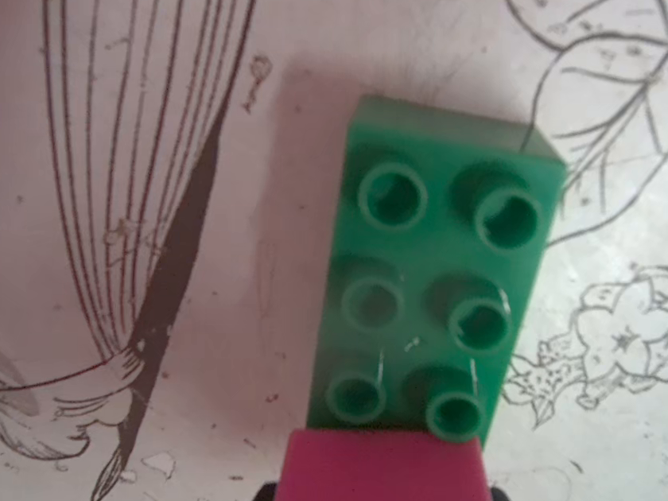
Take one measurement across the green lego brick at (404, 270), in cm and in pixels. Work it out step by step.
Real span ≈ 3.1 cm
Edge pixels: (331, 260), (531, 289)
Span in pixels = √((531 − 331)² + (289 − 260)²) = 202 px
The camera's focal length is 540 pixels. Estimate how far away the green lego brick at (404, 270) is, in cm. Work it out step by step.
Depth = focal length × real span ÷ span in pixels = 540 × 3.1 ÷ 202 = 8.3 cm
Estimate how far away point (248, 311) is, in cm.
10.8
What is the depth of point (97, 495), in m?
0.130
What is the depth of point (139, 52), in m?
0.091
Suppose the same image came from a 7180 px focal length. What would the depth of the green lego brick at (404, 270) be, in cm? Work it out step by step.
Depth = focal length × real span ÷ span in pixels = 7180 × 3.1 ÷ 202 = 110.2 cm
